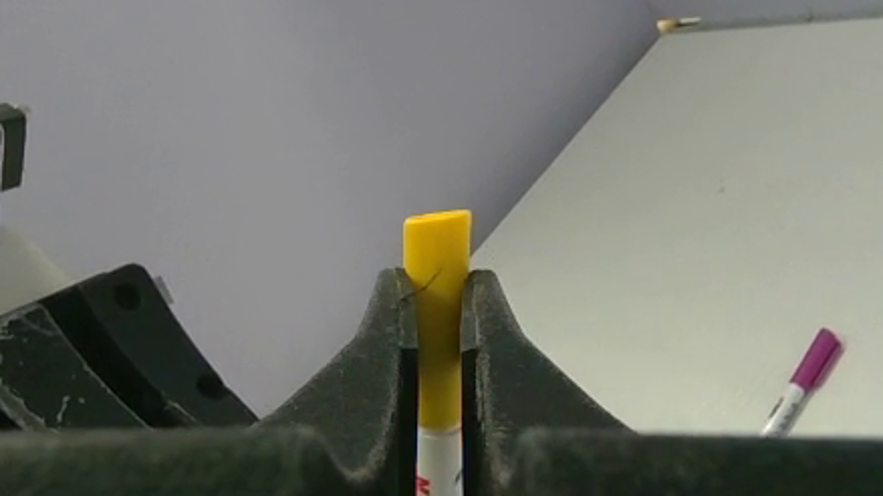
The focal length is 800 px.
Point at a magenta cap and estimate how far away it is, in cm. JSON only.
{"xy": [813, 365], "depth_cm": 46.2}
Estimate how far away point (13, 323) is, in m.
0.179
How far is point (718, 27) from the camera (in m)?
0.847
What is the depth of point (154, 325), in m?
0.201
